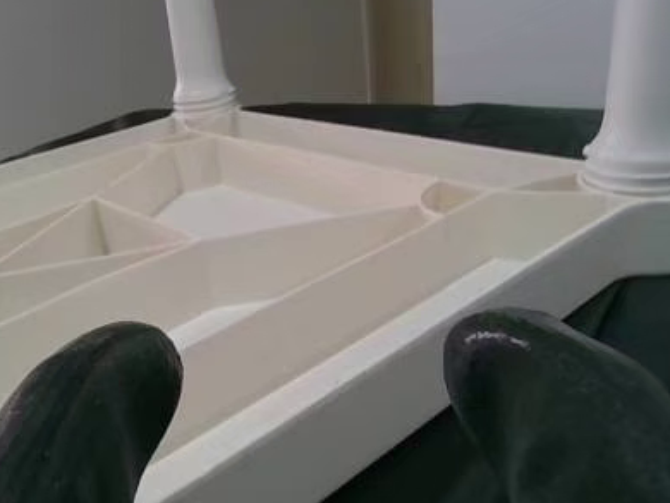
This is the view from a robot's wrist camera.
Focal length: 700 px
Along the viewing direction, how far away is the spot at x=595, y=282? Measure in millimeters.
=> about 286 mm
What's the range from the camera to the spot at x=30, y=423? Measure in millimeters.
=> about 65 mm
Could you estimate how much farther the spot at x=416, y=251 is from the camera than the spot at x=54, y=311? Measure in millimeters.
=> about 36 mm
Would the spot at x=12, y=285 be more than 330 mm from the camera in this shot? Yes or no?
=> no
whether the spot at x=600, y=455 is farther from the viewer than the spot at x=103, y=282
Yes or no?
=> no
